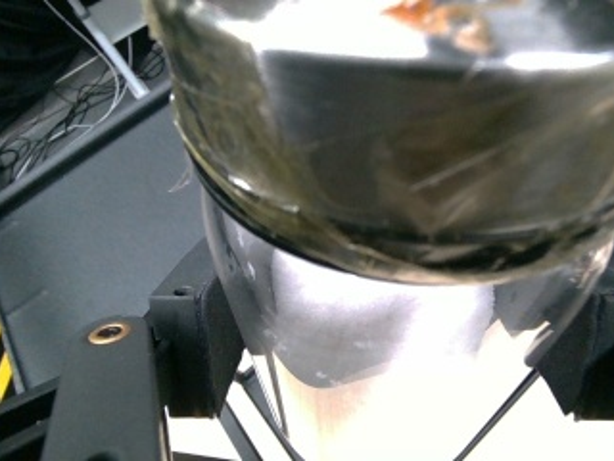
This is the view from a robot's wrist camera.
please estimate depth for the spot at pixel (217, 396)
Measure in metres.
0.080
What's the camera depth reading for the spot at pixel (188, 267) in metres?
0.085
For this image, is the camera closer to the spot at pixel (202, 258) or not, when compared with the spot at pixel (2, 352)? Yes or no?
yes
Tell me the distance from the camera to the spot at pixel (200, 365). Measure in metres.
0.078
